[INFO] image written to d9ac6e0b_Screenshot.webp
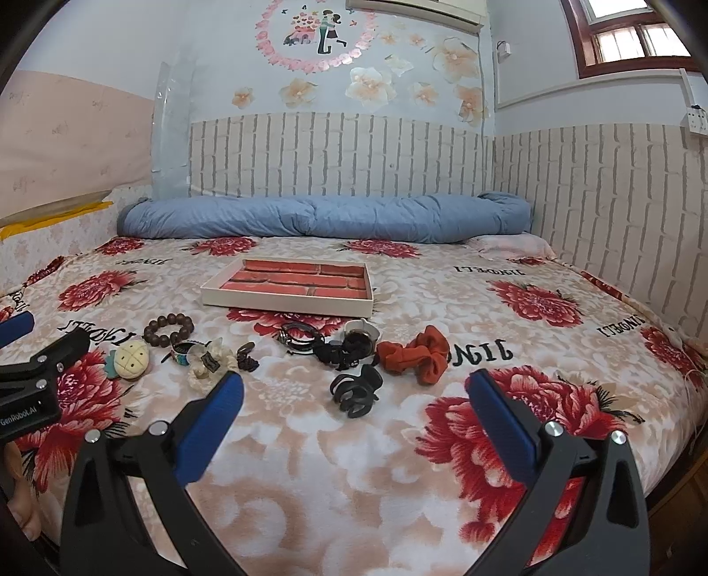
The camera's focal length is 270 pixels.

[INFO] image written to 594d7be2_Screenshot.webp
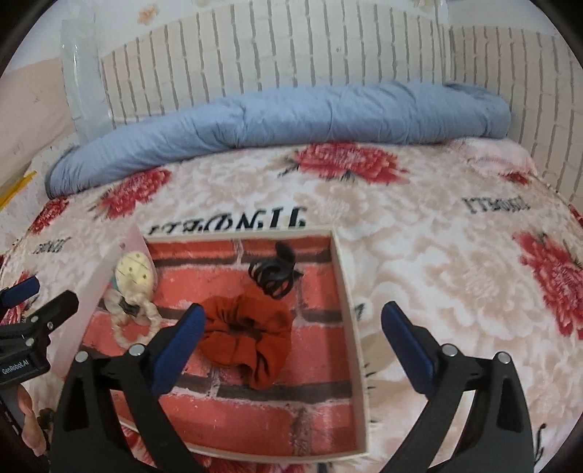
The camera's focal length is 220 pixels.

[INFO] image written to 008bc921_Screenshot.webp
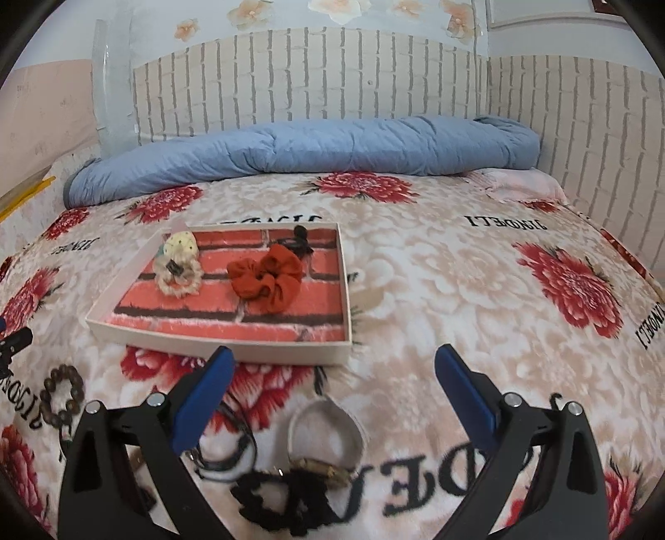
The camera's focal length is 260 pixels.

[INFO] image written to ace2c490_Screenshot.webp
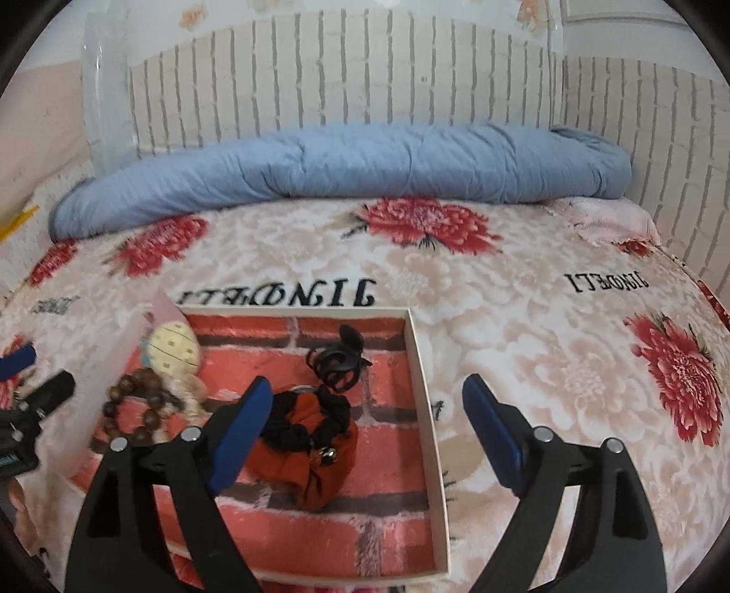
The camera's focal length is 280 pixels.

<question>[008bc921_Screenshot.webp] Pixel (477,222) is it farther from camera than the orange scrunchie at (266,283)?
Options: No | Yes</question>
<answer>Yes</answer>
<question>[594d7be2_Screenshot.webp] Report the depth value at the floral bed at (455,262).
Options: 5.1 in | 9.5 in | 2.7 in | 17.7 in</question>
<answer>9.5 in</answer>
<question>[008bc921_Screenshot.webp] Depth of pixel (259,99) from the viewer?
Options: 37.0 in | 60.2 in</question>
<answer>37.0 in</answer>
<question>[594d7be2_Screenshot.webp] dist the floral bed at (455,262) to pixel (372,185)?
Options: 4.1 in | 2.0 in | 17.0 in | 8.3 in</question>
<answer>8.3 in</answer>
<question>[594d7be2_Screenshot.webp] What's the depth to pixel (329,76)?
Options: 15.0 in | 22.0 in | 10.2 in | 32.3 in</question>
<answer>32.3 in</answer>
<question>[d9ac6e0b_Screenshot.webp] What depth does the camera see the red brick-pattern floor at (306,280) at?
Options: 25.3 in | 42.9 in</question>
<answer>25.3 in</answer>
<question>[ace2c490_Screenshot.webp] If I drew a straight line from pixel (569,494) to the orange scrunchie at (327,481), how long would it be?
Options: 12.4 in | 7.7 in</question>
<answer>7.7 in</answer>
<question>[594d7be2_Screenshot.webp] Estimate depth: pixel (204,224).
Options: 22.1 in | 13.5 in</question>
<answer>13.5 in</answer>
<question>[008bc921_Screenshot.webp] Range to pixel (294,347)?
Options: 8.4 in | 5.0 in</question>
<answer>8.4 in</answer>
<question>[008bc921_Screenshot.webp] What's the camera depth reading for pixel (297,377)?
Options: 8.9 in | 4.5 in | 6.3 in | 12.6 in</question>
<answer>8.9 in</answer>
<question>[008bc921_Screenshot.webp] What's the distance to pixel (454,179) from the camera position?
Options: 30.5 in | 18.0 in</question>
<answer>30.5 in</answer>
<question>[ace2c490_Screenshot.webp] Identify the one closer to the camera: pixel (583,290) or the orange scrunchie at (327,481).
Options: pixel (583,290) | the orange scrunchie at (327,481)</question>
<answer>the orange scrunchie at (327,481)</answer>
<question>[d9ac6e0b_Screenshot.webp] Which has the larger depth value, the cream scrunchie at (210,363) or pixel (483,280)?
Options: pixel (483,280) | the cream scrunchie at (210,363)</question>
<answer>pixel (483,280)</answer>
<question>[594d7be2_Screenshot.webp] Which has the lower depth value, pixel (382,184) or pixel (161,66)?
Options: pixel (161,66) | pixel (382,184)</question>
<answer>pixel (382,184)</answer>
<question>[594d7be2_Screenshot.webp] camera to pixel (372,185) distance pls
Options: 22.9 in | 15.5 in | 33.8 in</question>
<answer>15.5 in</answer>
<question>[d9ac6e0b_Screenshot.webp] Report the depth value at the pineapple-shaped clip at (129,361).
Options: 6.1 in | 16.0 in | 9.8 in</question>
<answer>9.8 in</answer>
